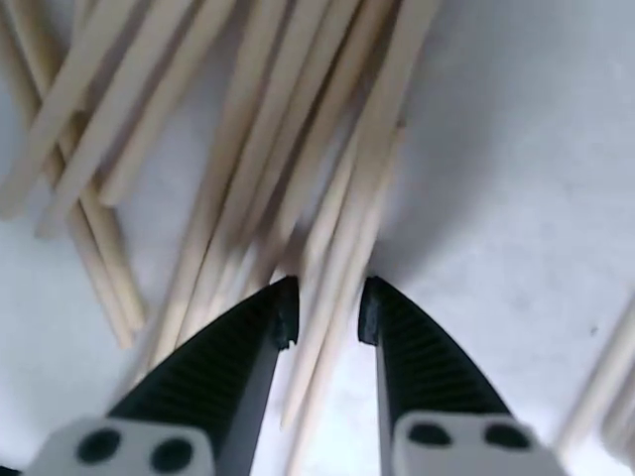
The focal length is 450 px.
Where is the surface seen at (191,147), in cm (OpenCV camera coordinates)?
(-3.2, -2.2, 10.6)

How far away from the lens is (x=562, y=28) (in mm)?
87

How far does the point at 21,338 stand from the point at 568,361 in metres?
0.167

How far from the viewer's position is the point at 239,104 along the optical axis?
0.098 metres

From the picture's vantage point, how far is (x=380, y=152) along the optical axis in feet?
0.330

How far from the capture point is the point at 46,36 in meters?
0.095

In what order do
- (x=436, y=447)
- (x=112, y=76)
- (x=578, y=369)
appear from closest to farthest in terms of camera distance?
(x=436, y=447) < (x=112, y=76) < (x=578, y=369)

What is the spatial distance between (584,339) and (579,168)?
53 millimetres

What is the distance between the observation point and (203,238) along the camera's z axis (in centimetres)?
11.6

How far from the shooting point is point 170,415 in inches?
3.30

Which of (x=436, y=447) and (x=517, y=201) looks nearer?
(x=436, y=447)

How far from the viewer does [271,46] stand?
0.093 meters

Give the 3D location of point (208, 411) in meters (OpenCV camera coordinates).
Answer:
(-0.022, 0.033, 0.085)

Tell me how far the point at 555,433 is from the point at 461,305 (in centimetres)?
6.3

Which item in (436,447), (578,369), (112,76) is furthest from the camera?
(578,369)

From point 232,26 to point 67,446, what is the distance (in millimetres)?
83

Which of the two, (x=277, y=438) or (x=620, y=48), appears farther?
(x=277, y=438)

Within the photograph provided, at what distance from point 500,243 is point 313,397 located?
0.076 metres

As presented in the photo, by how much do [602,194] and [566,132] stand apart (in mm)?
19

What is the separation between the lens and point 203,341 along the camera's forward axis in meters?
0.103

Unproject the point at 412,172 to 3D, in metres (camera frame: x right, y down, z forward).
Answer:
(0.020, -0.016, 0.105)

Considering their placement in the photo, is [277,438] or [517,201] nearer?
[517,201]

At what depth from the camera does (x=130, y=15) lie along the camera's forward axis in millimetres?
92
